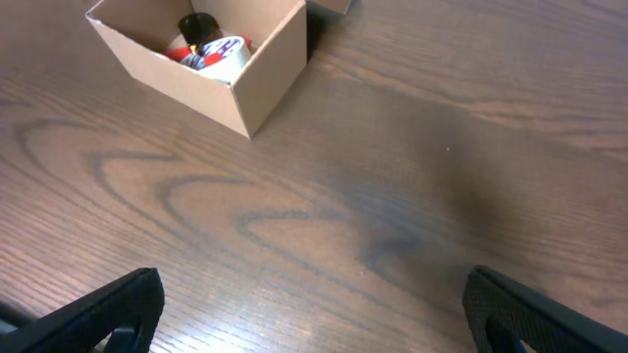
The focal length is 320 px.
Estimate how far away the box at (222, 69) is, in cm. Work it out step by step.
Physical size ≈ 22.1 cm
Edge pixels: (126, 69), (302, 69)
Size in the image = 302 - 126 = 176 px
Depth = focal length · physical size / size in the image = 320 · 22.1 / 176 = 40.2 cm
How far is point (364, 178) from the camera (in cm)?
35.9
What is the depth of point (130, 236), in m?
0.33
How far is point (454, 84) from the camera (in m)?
0.41
